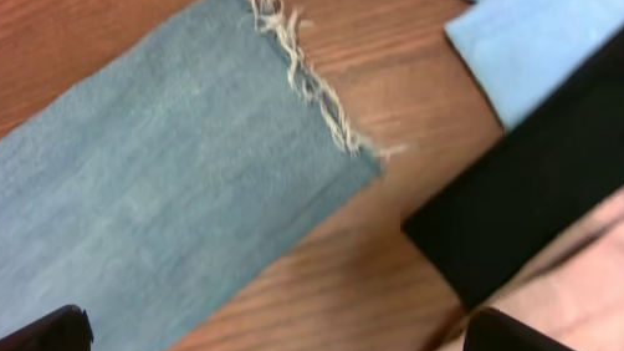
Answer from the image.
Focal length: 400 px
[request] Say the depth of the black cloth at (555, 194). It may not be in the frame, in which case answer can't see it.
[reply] Roughly 0.207 m.
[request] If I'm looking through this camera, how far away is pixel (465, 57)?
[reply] Roughly 0.221 m.
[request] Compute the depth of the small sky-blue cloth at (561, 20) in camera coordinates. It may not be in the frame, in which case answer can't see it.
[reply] Roughly 0.202 m.
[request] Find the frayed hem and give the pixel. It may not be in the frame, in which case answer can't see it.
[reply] (306, 71)
